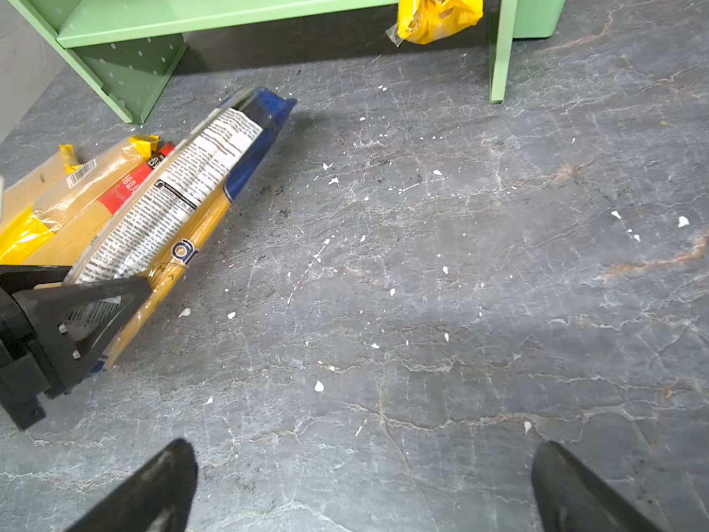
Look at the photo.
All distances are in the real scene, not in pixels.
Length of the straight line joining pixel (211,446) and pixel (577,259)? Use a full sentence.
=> Going straight from pixel (211,446) to pixel (577,259) covers 0.333 metres.
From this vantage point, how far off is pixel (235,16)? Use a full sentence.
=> The range from the camera to pixel (235,16) is 0.331 metres.
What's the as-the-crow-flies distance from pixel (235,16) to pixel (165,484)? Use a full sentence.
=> A straight line from pixel (235,16) to pixel (165,484) would be 0.376 metres long.
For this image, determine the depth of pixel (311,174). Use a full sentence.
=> The z-distance from the camera to pixel (311,174) is 0.392 metres.
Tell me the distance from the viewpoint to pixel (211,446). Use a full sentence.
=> Along the camera's viewing axis, pixel (211,446) is 0.288 metres out.
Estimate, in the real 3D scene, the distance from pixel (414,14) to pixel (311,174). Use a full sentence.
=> A straight line from pixel (414,14) to pixel (311,174) would be 0.197 metres long.
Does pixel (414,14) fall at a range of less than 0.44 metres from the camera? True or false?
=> true
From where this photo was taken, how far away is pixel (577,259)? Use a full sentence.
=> Seen from the camera, pixel (577,259) lies at a depth of 0.282 metres.
